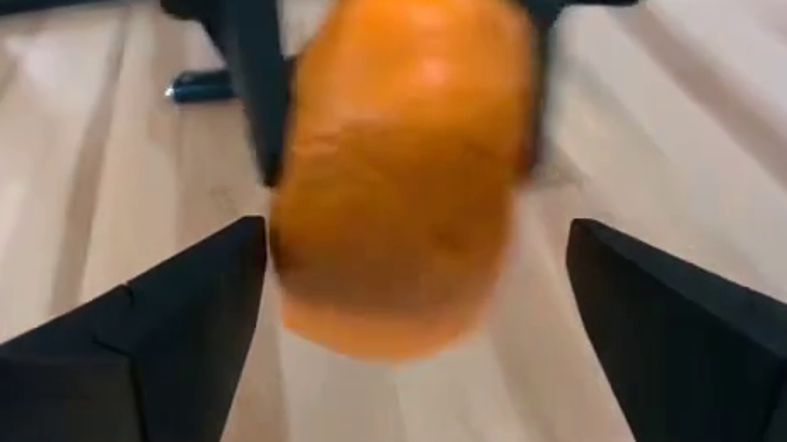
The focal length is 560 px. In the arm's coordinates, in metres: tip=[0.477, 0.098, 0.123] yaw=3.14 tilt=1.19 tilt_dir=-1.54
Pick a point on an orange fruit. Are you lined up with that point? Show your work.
Orange fruit: at (412, 77)
Spot straight below the gripper: (420, 242)
Offset right in the image ~ 0.000 m
Offset up in the image ~ 0.005 m
Image right, in the arm's axes = (cos(yaw), sin(yaw)) = (cos(3.14), sin(3.14)) = (-1.000, 0.002)
Image up, in the arm's axes = (-sin(yaw), cos(yaw)) = (-0.002, -1.000)
Move = offset right * image right + offset up * image up = 0.000 * (-1.000, 0.002) + 0.005 * (-0.002, -1.000) = (0.000, -0.005) m
Goal = tip + move = (0.477, 0.098) + (0.000, -0.005) = (0.477, 0.093) m
Length of the move = sqrt(0.000**2 + (-0.005)**2) = 0.005 m
Lined up (within 0.02 m)? 0.005 < 0.02, so yes
